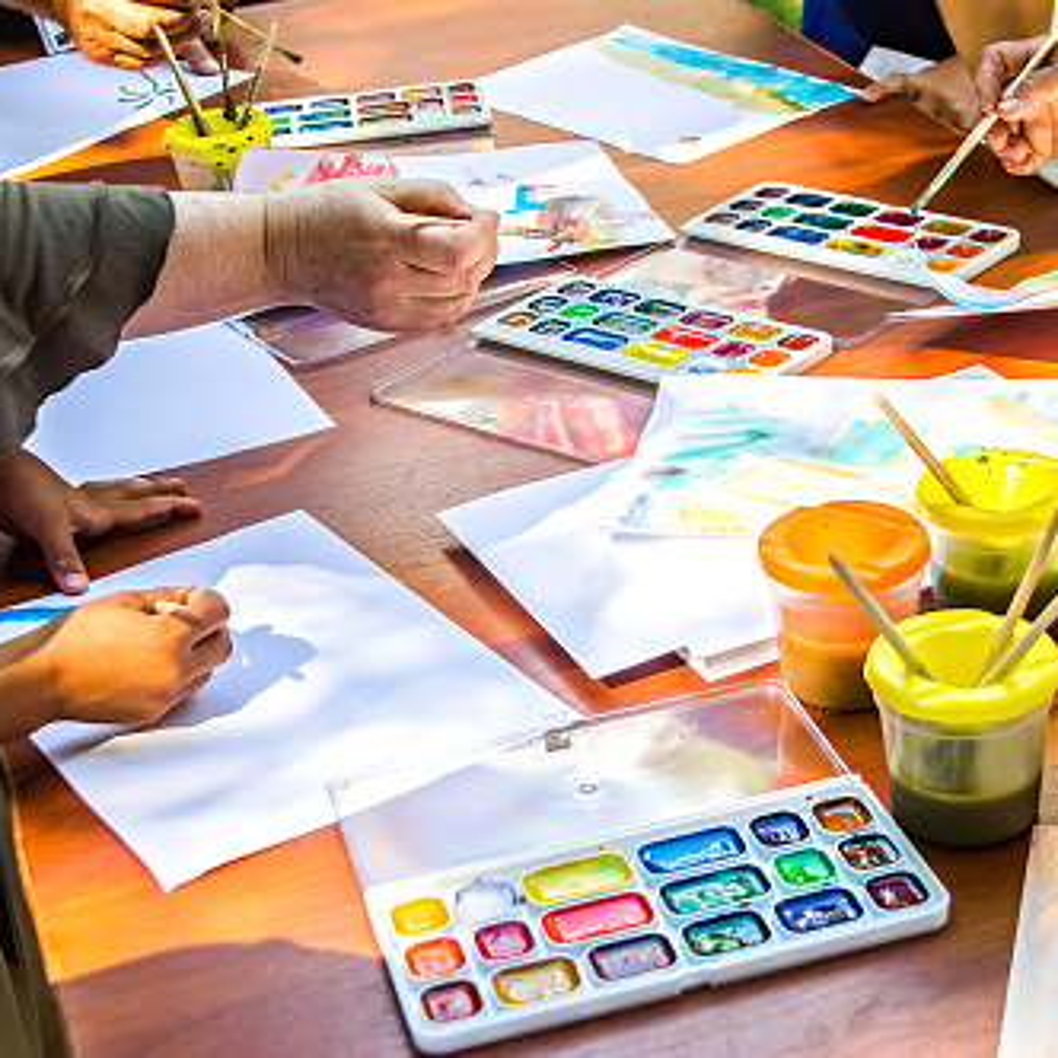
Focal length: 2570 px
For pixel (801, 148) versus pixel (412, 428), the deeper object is pixel (801, 148).
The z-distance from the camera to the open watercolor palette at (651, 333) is 4.5 ft.
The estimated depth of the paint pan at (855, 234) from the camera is 4.8 ft.
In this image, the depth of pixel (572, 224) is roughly 5.0 ft.
